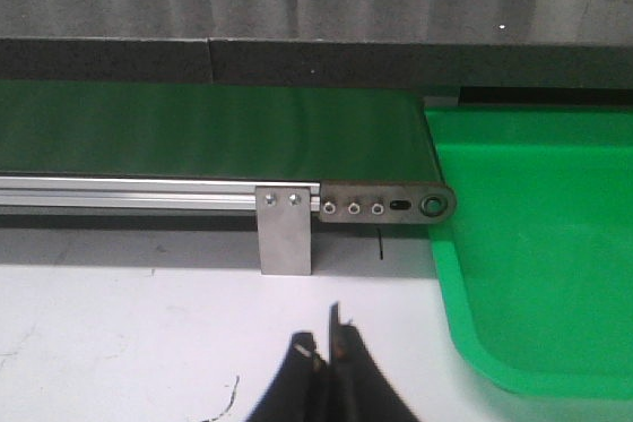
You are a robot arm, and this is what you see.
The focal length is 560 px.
| the green tray at [557, 252] distance from fingertips | 0.324 m |
